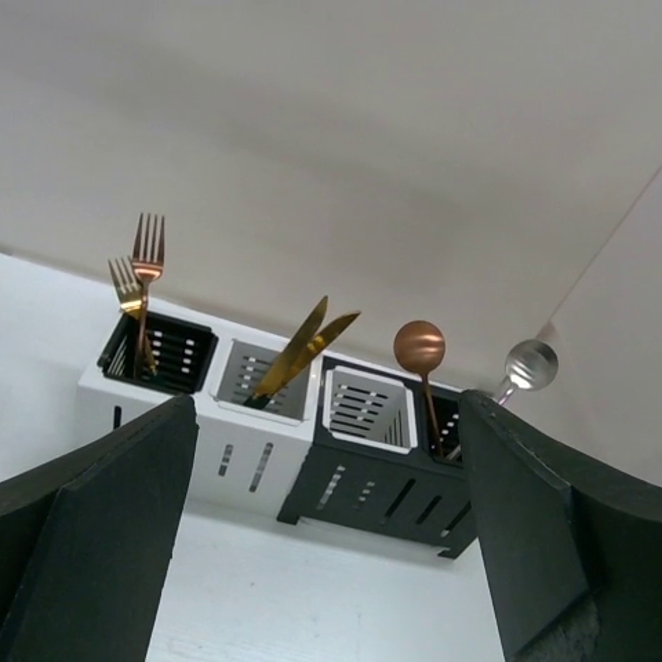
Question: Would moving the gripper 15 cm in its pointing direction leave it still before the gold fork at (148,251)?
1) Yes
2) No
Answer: 1

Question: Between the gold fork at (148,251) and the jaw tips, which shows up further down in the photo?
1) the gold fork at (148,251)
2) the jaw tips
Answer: 2

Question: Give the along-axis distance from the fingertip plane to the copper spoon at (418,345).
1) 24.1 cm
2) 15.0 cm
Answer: 1

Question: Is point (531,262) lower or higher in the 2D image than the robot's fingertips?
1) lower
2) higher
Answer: 2

